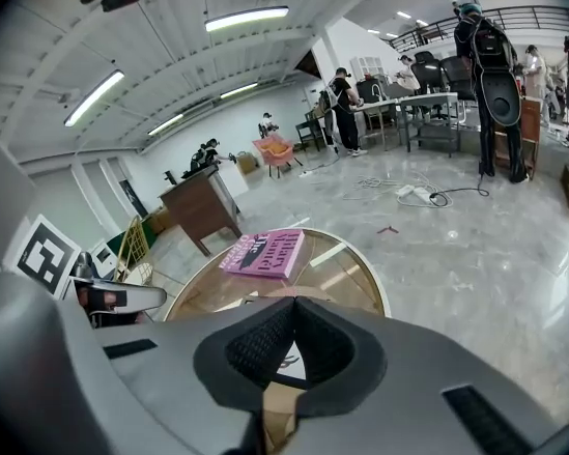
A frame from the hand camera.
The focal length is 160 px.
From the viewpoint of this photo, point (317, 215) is 137 cm away.
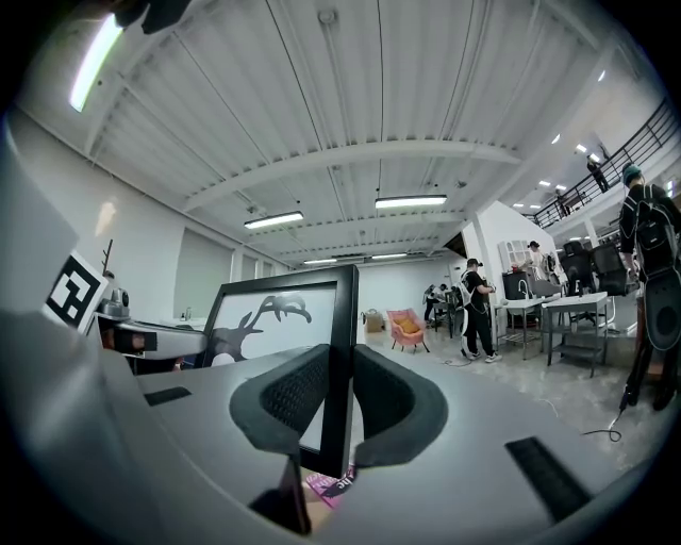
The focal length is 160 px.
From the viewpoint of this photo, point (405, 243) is 479 cm away.
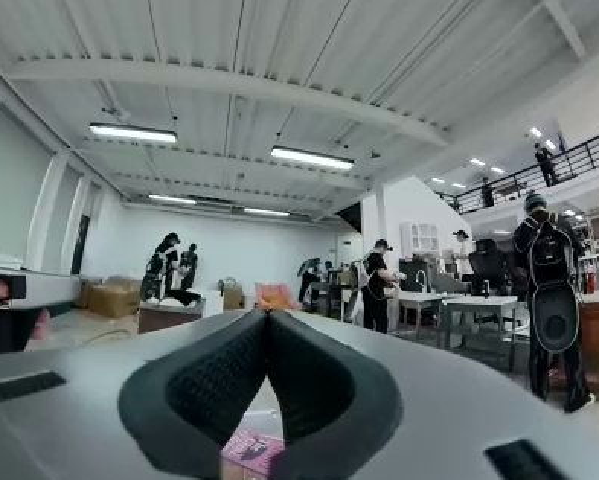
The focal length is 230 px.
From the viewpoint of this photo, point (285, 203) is 540 cm away.
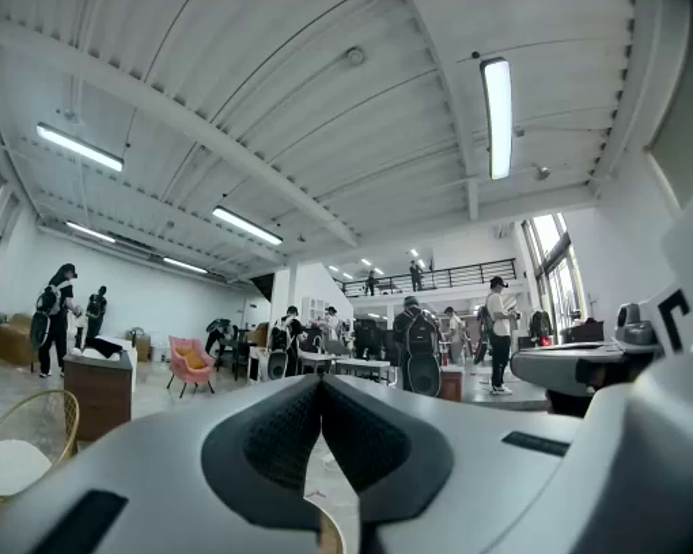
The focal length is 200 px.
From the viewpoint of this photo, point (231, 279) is 516 cm away.
